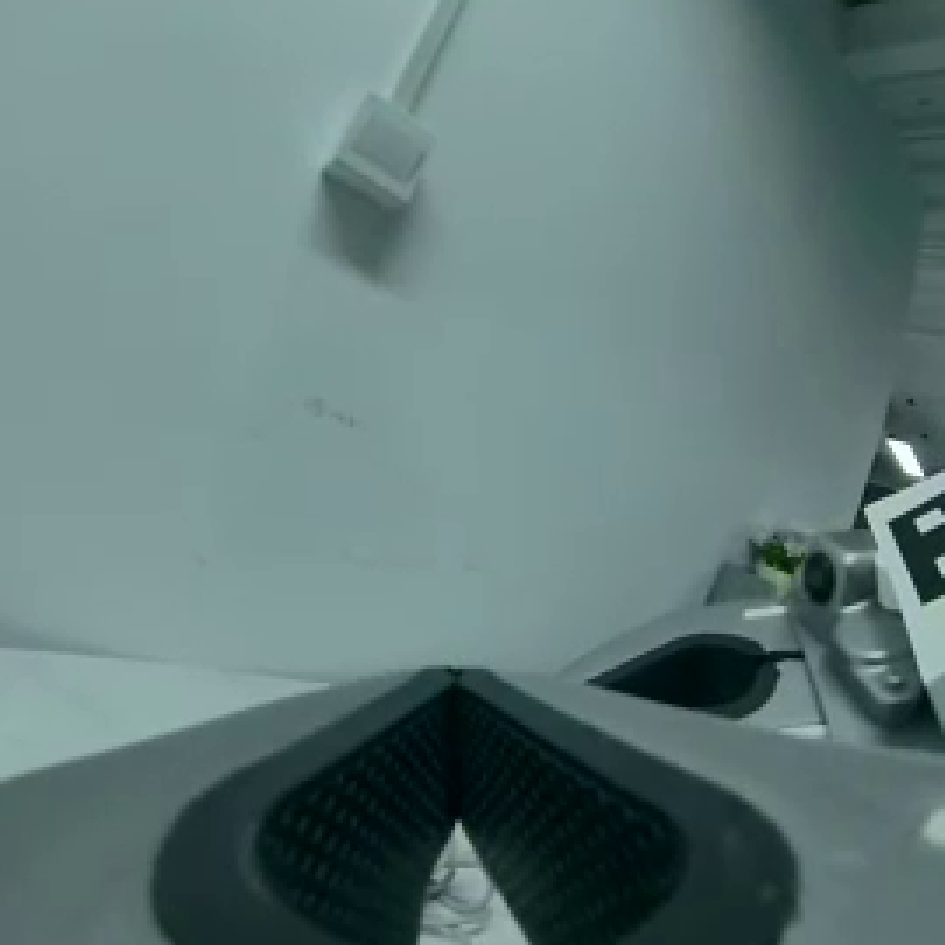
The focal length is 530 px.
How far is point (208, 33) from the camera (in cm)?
39.7
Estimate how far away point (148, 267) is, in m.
0.416
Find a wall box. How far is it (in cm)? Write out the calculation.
Pixel: (376, 162)
Endpoints: (346, 133), (421, 171)
Size in the image = √((421 − 346)² + (171 − 133)²) = 84 px
Physical size ≈ 7.8 cm
Distance = focal length × physical size ÷ size in the image = 530 × 7.8 ÷ 84 = 49.2 cm
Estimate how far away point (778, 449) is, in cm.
105.1
